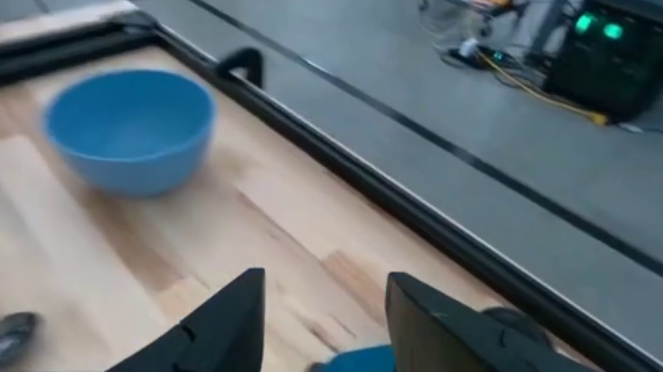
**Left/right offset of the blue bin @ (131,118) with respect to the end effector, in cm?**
Left: 17.4 centimeters

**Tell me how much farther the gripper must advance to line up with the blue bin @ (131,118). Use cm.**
37.1 centimeters

